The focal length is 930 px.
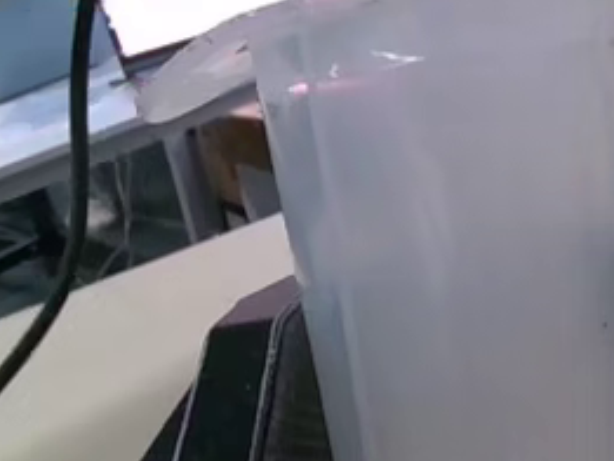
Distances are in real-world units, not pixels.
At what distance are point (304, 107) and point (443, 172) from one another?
0.042 feet

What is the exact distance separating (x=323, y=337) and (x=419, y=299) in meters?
0.011

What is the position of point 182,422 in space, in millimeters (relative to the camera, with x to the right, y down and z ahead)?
(-10, 15, 76)

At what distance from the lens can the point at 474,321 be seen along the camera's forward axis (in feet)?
0.254

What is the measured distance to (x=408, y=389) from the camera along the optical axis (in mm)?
80

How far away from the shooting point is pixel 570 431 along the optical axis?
79mm

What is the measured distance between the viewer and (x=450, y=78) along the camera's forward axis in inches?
2.90

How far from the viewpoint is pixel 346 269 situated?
0.261 ft

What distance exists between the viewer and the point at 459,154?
0.075 m

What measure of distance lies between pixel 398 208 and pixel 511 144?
0.034 feet

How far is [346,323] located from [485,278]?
1.3 cm

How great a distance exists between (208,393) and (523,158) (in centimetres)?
3.2

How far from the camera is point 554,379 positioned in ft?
0.256

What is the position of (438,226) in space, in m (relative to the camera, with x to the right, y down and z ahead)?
(0.011, 0.000, 0.076)

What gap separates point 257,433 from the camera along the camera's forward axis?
0.233 ft

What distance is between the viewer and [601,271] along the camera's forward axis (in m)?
0.077

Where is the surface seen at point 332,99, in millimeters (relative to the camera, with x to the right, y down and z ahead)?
(2, -11, 77)
